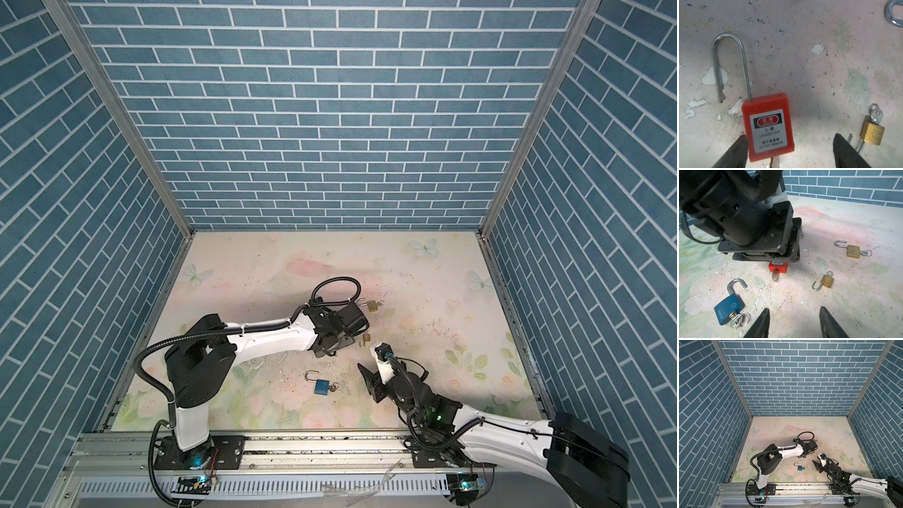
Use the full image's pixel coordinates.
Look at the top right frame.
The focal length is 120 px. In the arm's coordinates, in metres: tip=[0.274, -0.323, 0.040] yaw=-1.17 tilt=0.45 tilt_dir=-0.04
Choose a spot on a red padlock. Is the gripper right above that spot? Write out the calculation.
Red padlock: at (768, 127)
Going straight down, the gripper lands at: (785, 131)
Error right in the image ~ -0.013 m
Error up in the image ~ 0.005 m
Image right, in the arm's axes = (cos(yaw), sin(yaw)) = (cos(-1.17), sin(-1.17)) = (0.390, -0.921)
Image up, in the arm's axes = (-sin(yaw), cos(yaw)) = (0.921, 0.390)
Move = error right * image right + error up * image up = -0.013 * (0.390, -0.921) + 0.005 * (0.921, 0.390) = (0.000, 0.014) m
Goal = tip + move = (0.274, -0.323) + (0.000, 0.014) = (0.274, -0.309) m
Length of the move = sqrt(0.000**2 + 0.014**2) = 0.014 m
Lined up (within 0.02 m)? 0.014 < 0.02, so yes
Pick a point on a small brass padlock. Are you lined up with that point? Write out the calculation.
Small brass padlock: at (872, 132)
Going straight down, the gripper lands at: (785, 131)
Error right in the image ~ 0.097 m
Error up in the image ~ -0.015 m
Image right, in the arm's axes = (cos(yaw), sin(yaw)) = (cos(-1.17), sin(-1.17)) = (0.390, -0.921)
Image up, in the arm's axes = (-sin(yaw), cos(yaw)) = (0.921, 0.390)
Move = error right * image right + error up * image up = 0.097 * (0.390, -0.921) + (-0.015) * (0.921, 0.390) = (0.024, -0.095) m
Goal = tip + move = (0.274, -0.323) + (0.024, -0.095) = (0.298, -0.418) m
Length of the move = sqrt(0.024**2 + (-0.095)**2) = 0.098 m
Lined up (within 0.02 m)? 0.098 >= 0.02, so no
